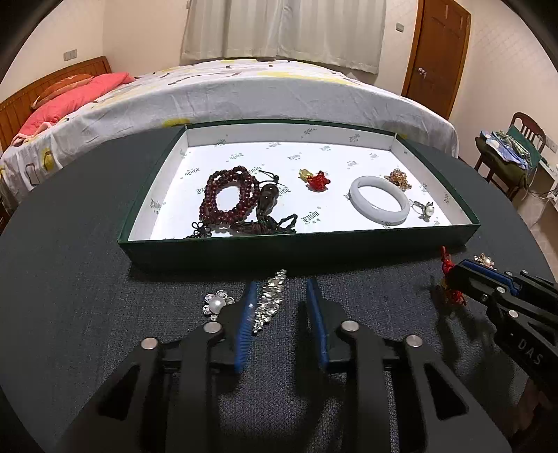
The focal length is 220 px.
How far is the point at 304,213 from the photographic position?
188mm

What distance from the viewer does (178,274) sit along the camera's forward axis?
13.9 cm

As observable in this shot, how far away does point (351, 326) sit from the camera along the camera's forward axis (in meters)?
0.078

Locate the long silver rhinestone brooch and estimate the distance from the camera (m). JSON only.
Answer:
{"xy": [270, 299], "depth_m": 0.128}

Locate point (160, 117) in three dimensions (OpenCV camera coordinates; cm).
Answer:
(-28.9, -27.5, 39.7)

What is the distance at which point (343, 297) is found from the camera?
13.8 cm

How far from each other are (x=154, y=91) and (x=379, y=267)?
0.590 meters

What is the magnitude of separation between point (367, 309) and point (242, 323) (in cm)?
9.0

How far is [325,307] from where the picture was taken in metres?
0.095

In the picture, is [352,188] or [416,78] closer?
[352,188]

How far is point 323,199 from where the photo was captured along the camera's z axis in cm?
20.5

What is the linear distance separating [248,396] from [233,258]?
0.085 m

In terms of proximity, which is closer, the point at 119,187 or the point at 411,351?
the point at 411,351

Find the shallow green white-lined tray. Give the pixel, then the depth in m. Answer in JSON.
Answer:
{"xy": [300, 246], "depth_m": 0.131}

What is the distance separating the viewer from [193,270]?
0.460ft

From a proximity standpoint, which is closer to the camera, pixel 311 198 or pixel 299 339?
pixel 299 339

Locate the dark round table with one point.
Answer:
(70, 279)

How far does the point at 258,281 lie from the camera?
0.142m

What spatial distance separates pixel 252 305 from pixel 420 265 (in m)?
0.150

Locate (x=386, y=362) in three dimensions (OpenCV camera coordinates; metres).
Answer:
(0.040, 0.050, 0.064)
